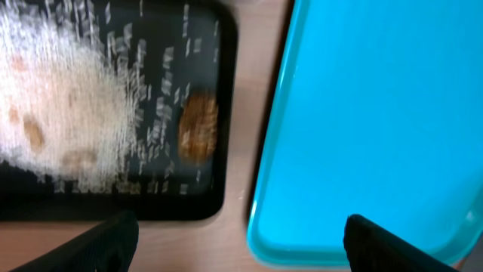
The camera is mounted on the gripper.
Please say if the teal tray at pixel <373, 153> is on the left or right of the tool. Right for the teal tray at pixel <373, 153>.
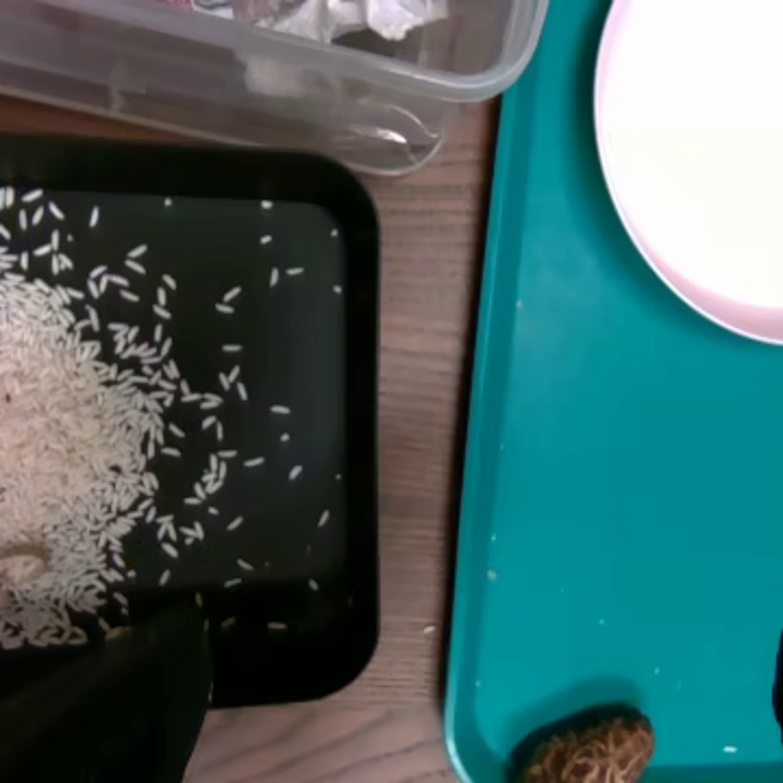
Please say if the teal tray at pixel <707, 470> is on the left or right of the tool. Right for the teal tray at pixel <707, 470>.
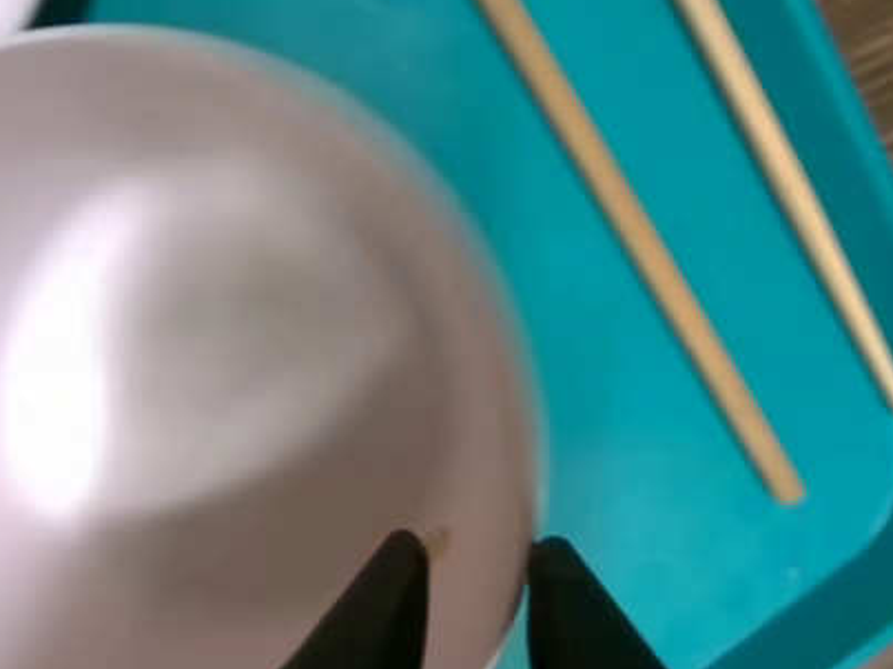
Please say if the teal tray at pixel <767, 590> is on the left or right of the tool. Right for the teal tray at pixel <767, 590>.
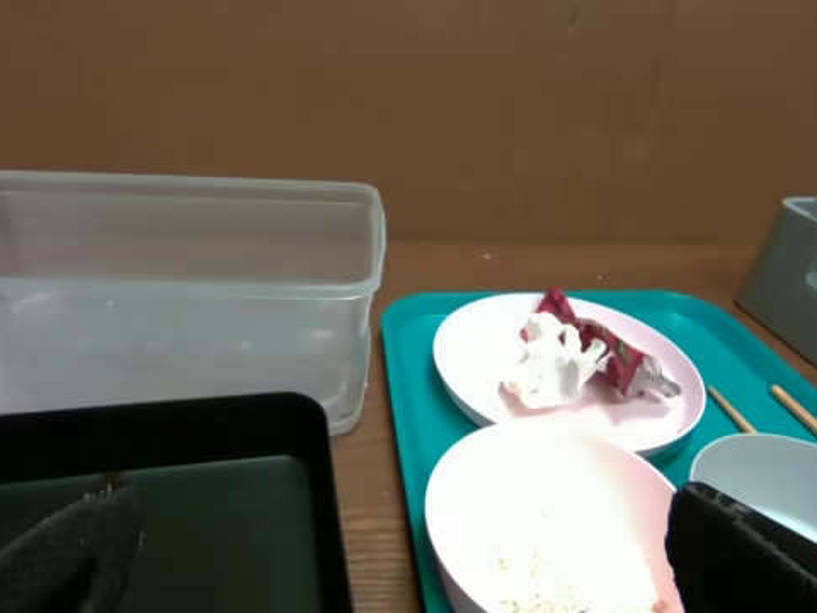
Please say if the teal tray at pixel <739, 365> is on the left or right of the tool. Right for the teal tray at pixel <739, 365>.
